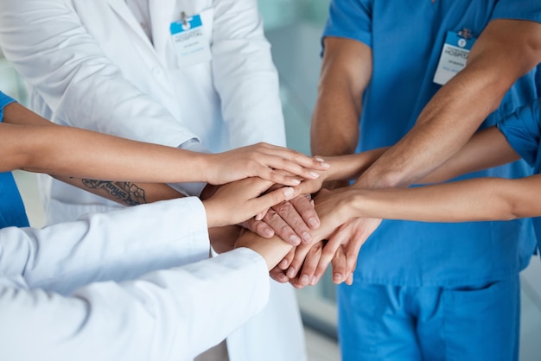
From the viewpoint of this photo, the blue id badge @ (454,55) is 161cm away.
